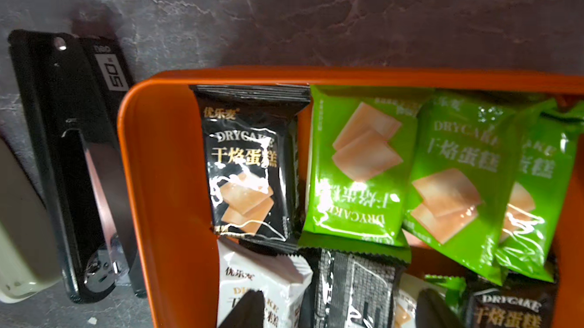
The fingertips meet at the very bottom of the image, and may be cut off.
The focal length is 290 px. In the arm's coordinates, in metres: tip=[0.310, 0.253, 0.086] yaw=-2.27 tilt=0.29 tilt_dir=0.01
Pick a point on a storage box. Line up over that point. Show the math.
Storage box: pixel (150, 202)
Spot straight below the gripper: (355, 233)
Error right in the picture ≈ -0.085 m
Error up in the picture ≈ 0.017 m
Picture right, in the arm's axes = (cos(yaw), sin(yaw)) = (cos(-2.27), sin(-2.27)) = (-0.644, -0.765)
Picture up, in the arm's axes = (-sin(yaw), cos(yaw)) = (0.765, -0.644)
Move = error right × picture right + error up × picture up = -0.085 × (-0.644, -0.765) + 0.017 × (0.765, -0.644) = (0.068, 0.054) m
Goal = tip + move = (0.310, 0.253) + (0.068, 0.054) = (0.378, 0.307) m
Length of the move = √(0.068² + 0.054²) = 0.087 m
Lined up before the move (within 0.02 m)? 0.087 ≥ 0.02, so no
